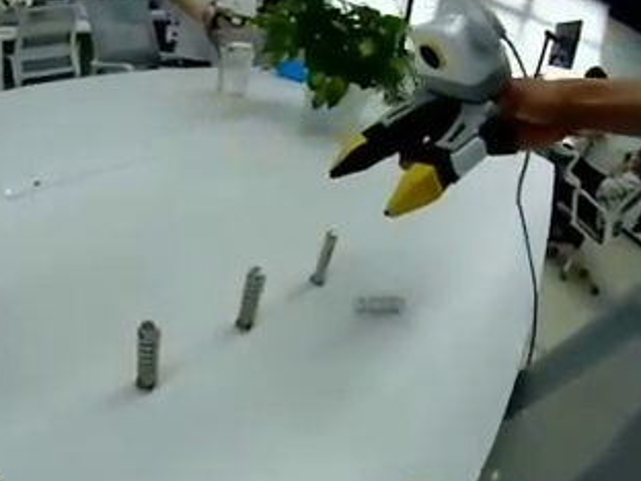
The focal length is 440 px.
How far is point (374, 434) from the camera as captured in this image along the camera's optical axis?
29.7 cm

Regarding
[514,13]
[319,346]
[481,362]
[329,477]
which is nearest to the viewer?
[329,477]

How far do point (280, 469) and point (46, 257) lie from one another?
0.294 m

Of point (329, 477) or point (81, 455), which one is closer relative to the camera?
point (81, 455)

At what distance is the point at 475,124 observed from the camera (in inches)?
12.71

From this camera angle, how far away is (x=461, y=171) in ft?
1.024

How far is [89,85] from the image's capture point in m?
0.970

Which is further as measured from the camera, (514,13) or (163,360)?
(514,13)

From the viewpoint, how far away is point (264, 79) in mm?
1412

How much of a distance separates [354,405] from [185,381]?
12.9 centimetres

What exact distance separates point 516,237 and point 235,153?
52.2 centimetres

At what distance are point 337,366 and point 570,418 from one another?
24.1 centimetres

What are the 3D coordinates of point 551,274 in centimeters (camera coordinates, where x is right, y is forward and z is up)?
(166.0, 276.3, -18.3)

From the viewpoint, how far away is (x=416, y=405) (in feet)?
1.095

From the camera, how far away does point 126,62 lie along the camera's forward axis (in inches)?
76.82

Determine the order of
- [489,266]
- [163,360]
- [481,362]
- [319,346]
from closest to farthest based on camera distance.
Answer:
1. [163,360]
2. [319,346]
3. [481,362]
4. [489,266]

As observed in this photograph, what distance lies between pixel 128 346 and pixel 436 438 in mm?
253

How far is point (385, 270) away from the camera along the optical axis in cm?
50.5

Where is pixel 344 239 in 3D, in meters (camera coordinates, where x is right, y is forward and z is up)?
(0.030, 0.541, 0.002)

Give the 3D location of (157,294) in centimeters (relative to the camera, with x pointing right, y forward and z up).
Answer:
(-14.3, 36.0, -4.7)

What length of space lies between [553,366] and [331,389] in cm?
24.7

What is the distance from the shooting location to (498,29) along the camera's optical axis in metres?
0.300

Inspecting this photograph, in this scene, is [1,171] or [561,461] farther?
[1,171]
